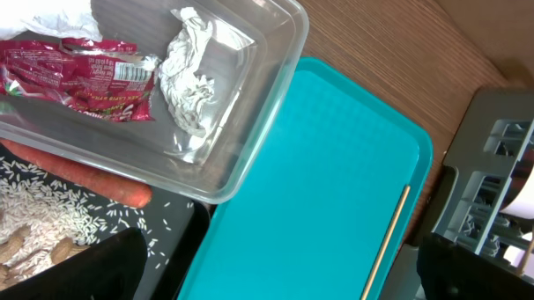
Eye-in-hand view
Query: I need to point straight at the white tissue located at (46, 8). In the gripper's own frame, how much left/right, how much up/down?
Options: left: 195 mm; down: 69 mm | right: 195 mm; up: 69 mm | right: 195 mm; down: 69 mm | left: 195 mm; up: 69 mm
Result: left: 195 mm; up: 69 mm
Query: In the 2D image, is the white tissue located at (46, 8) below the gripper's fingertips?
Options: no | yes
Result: no
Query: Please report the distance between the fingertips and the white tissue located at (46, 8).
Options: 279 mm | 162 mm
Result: 279 mm
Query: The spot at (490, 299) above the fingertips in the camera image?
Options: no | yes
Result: no
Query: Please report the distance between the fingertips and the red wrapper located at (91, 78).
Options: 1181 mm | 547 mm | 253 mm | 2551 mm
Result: 253 mm
